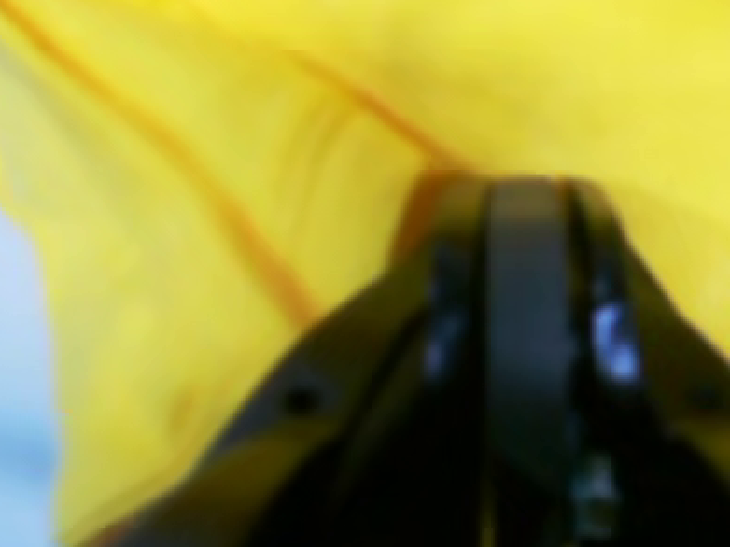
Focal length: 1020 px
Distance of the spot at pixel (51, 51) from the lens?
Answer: 0.165 metres
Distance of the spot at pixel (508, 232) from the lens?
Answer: 0.102 metres
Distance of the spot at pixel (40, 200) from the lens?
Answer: 0.190 metres
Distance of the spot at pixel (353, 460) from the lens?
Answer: 0.083 metres
